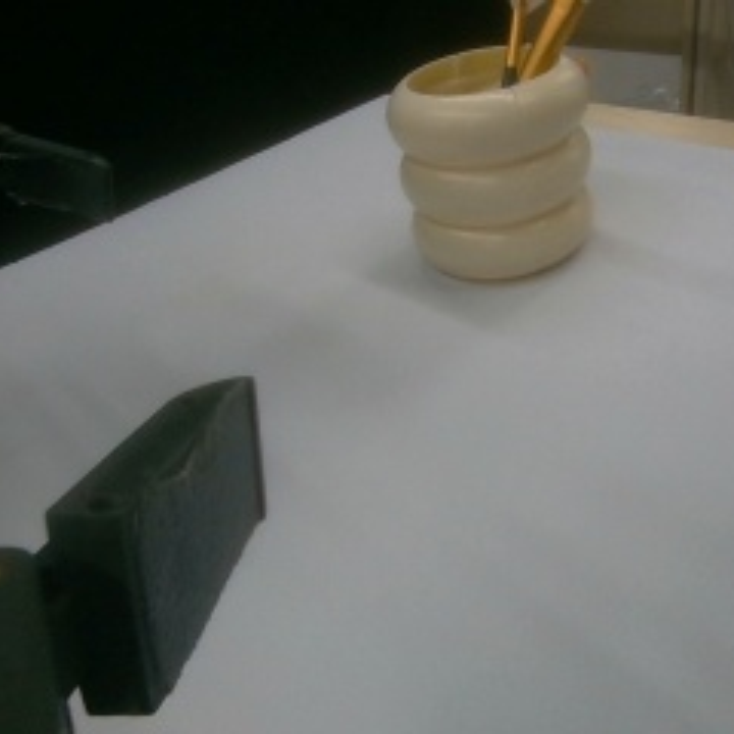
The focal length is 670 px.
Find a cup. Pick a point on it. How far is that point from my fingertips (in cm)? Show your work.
Where the fingertips would meet: at (500, 418), depth: about 11.2 cm
Cup: at (496, 160), depth: about 31.1 cm
Forward = object depth - fingertip depth = 31.1 - 11.2 = 19.9 cm
Right of the fingertips: about 1.4 cm
Down from the fingertips: about -10.6 cm
Total distance = sqrt(forward^2 + right^2 + down^2) = sqrt(19.9^2 + 1.4^2 + (-10.6)^2) = 22.6 cm
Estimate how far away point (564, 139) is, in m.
0.32
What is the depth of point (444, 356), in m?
0.32
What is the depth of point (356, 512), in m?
0.25
